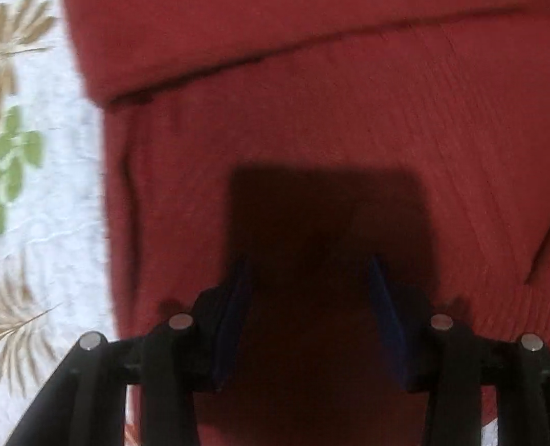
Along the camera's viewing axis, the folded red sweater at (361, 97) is 14.8 cm out.
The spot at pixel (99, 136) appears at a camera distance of 15.0 cm.
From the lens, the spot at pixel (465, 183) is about 14.5 cm away.
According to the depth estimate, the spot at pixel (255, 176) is 14.6 cm from the camera.
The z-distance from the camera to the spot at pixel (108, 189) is 14.5 cm.
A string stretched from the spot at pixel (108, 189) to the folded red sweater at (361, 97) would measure 13.9 cm.
